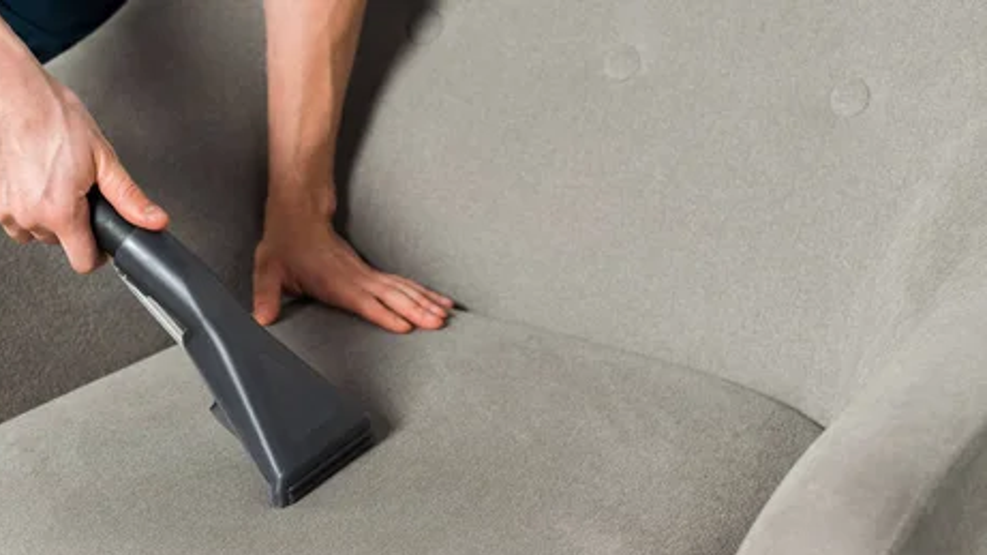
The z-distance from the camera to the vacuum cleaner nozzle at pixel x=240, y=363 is 1.4 metres.
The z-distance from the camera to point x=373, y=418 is 1.5 metres.
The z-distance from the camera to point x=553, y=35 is 1.7 metres.
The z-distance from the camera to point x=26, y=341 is 1.6 metres.
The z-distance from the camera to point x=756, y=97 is 1.6 metres.
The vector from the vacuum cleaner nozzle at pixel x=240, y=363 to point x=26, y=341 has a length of 0.2 metres.
